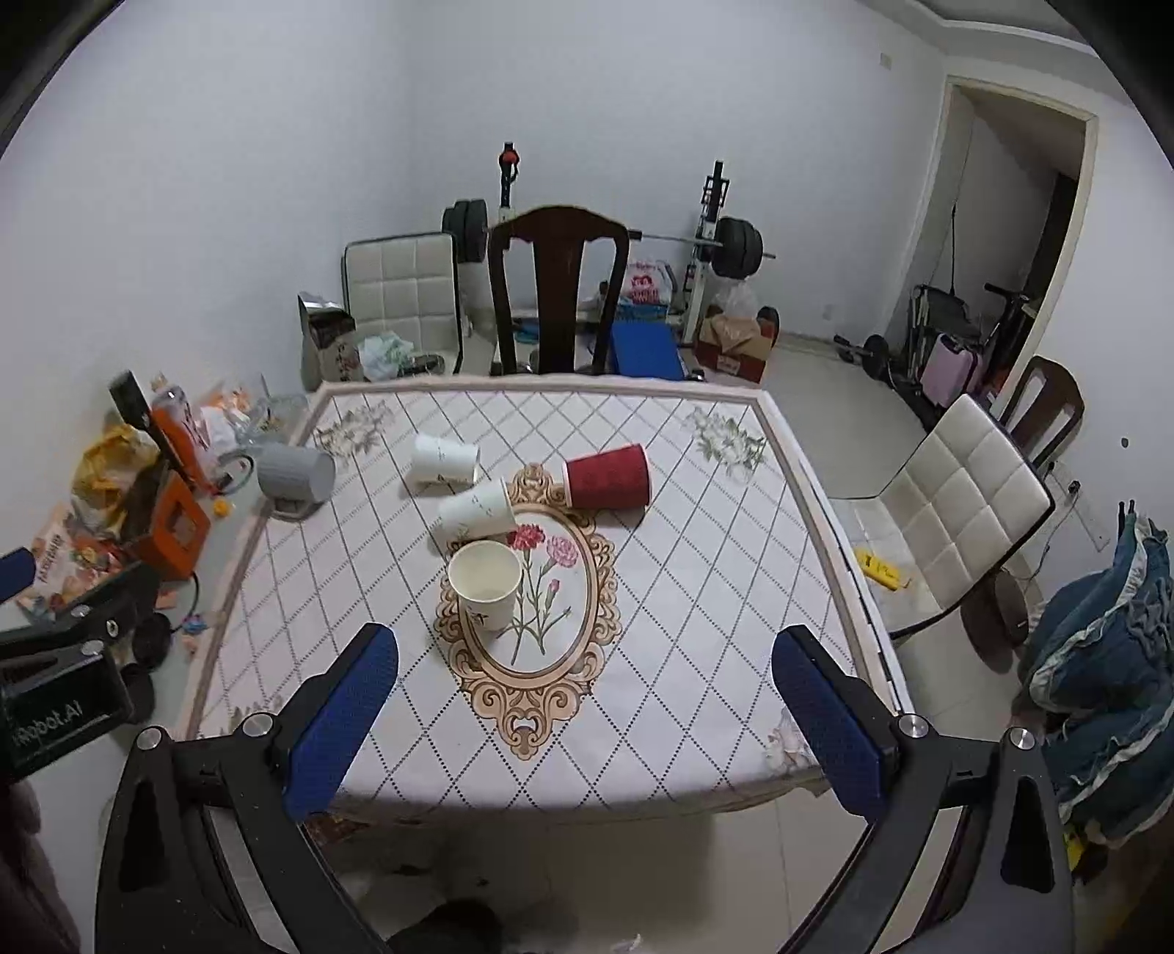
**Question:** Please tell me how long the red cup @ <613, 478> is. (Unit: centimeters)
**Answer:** 10.8

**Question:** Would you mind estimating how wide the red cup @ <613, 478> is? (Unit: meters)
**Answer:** 0.074

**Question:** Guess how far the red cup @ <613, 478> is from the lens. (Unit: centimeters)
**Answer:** 57.8

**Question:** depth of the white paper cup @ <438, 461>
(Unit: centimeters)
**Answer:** 59.5

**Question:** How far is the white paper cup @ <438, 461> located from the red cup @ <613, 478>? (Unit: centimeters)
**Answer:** 23.8

